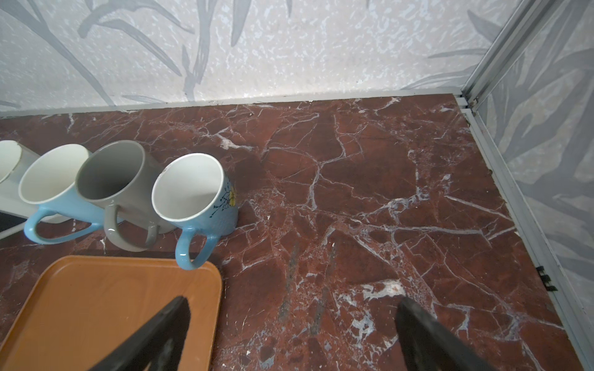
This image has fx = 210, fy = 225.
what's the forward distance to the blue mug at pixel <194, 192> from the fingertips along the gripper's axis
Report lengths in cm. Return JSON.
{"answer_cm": 19.8}
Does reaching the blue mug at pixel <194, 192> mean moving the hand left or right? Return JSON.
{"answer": "left"}
